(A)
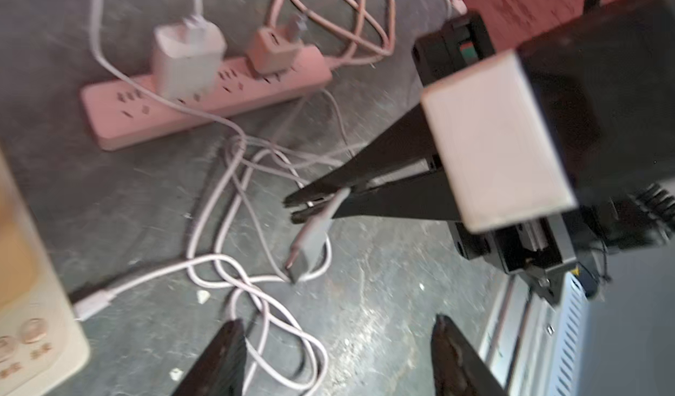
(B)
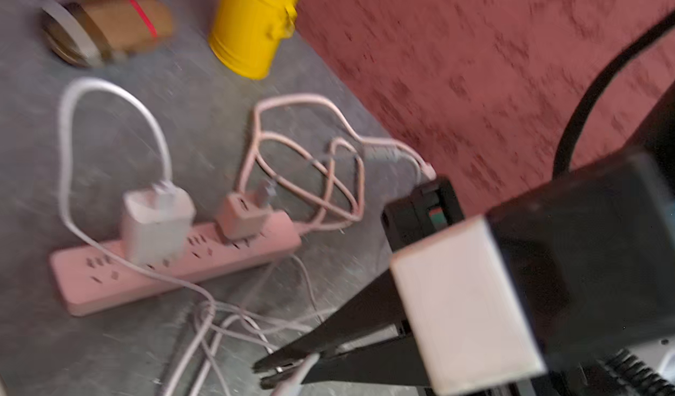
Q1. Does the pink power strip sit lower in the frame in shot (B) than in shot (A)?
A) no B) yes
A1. B) yes

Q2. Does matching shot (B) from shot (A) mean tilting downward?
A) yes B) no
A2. B) no

